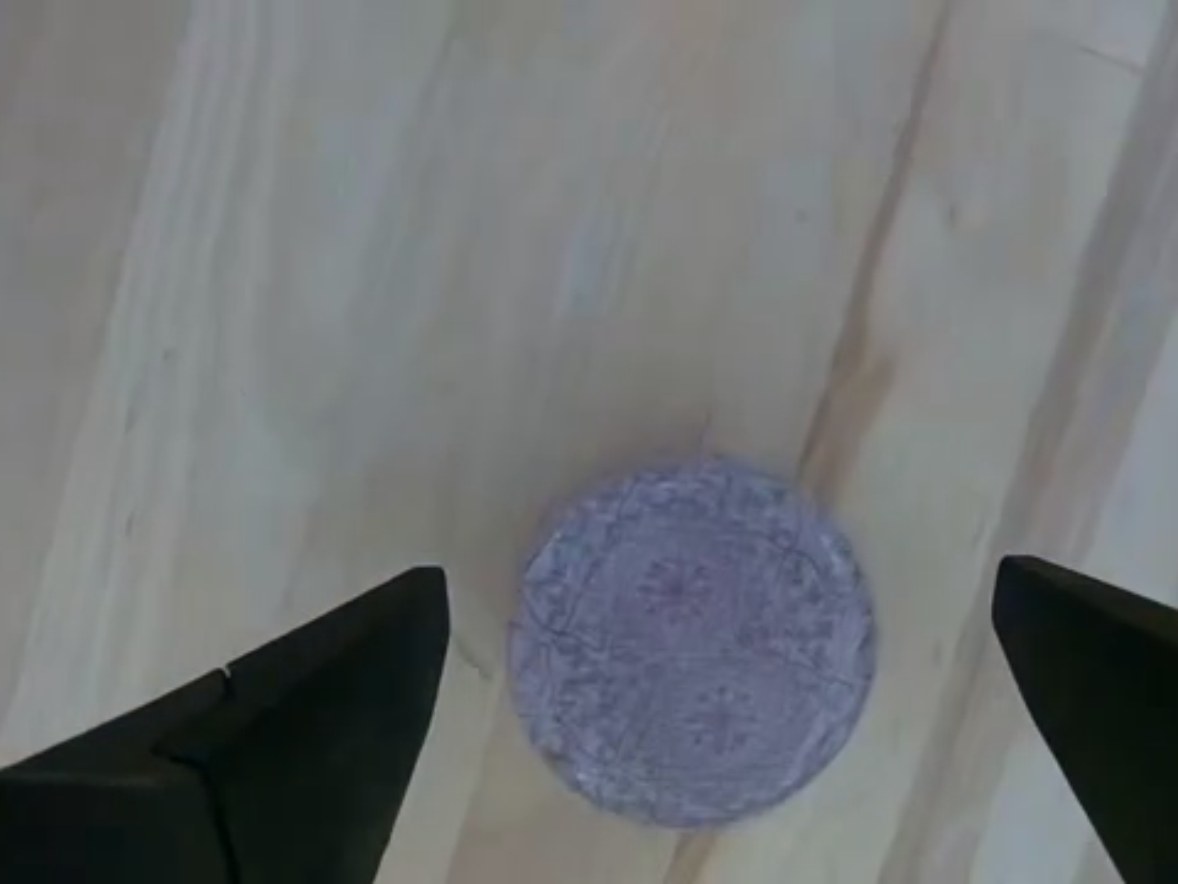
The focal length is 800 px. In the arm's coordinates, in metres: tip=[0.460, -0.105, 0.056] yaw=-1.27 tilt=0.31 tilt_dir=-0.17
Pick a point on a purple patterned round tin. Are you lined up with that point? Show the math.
Purple patterned round tin: pixel (698, 632)
Spot straight below the gripper: (691, 563)
Error right in the image ≈ 0.001 m
Error up in the image ≈ -0.011 m
Image right, in the arm's axes = (cos(yaw), sin(yaw)) = (cos(-1.27), sin(-1.27)) = (0.296, -0.955)
Image up, in the arm's axes = (-sin(yaw), cos(yaw)) = (0.955, 0.296)
Move = error right × image right + error up × image up = 0.001 × (0.296, -0.955) + (-0.011) × (0.955, 0.296) = (-0.010, -0.004) m
New position = tip + move = (0.460, -0.105) + (-0.010, -0.004) = (0.450, -0.109) m
Length of the move = √((-0.010)² + (-0.004)²) = 0.011 m
Lined up (within 0.02 m)? 0.011 < 0.02, so yes
